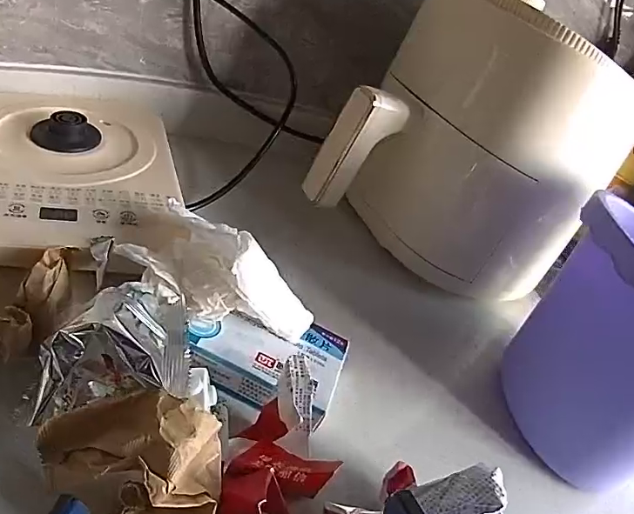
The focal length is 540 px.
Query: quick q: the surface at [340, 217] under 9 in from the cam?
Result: No
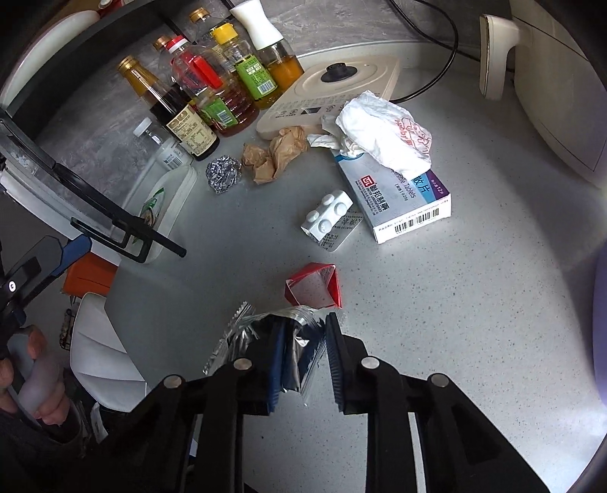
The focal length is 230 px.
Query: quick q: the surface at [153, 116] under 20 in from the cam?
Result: Yes
